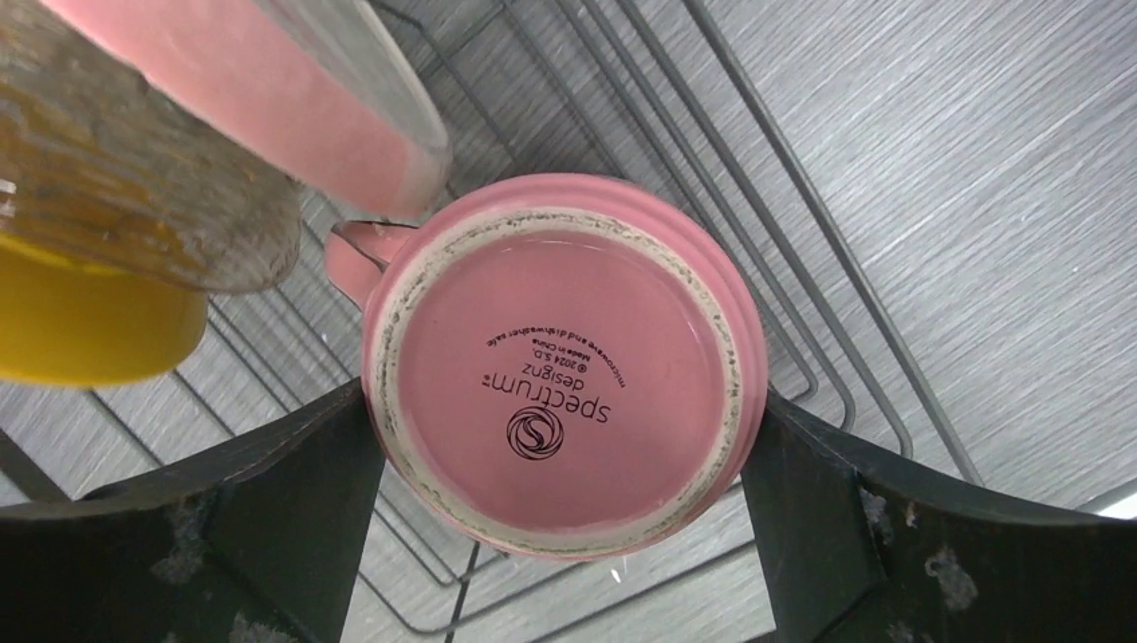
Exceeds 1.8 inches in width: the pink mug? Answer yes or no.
yes
